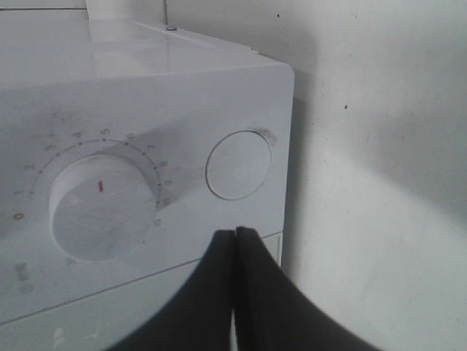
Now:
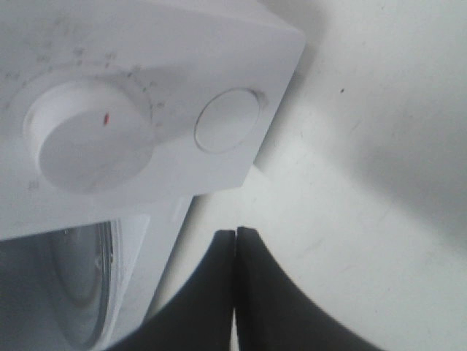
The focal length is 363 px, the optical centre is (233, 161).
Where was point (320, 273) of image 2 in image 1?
[385, 307]
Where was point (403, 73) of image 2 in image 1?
[392, 71]
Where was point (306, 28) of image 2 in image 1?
[301, 63]
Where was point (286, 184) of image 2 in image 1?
[327, 216]
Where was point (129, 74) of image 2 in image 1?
[126, 143]
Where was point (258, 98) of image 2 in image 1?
[263, 136]
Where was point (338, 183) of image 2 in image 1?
[372, 201]
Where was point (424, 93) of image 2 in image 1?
[417, 84]
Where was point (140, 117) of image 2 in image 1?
[135, 176]
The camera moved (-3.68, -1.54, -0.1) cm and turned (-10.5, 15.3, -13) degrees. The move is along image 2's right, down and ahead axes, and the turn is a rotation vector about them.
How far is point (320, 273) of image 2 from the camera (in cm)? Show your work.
Match in image 1: (385, 307)
Lens distortion: small
With the camera's turn undone = (385, 307) rotated by (10.5, -15.3, 13) degrees = (251, 245)
Disparity in x = 251 - 320 = -69 px
Pixels from centre = 251 - 233 = 18 px
Depth = (focal length * move right - pixels from centre * move ahead) / disparity = (363 * (-3.68) - 18 * (-0.1)) / (-69) = (-1335.84 - (-1.8)) / (-69) = -1334.04 / (-69) = 19.3 cm
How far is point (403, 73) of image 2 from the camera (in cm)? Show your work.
Match in image 1: (392, 71)
Lens distortion: small
With the camera's turn undone = (392, 71) rotated by (10.5, -15.3, 13) degrees = (315, 35)
Disparity in x = 315 - 403 = -88 px
Pixels from centre = 315 - 233 = 82 px
Depth = (focal length * move right - pixels from centre * move ahead) / disparity = (363 * (-3.68) - 82 * (-0.1)) / (-88) = (-1335.84 - (-8.2)) / (-88) = -1327.64 / (-88) = 15.1 cm
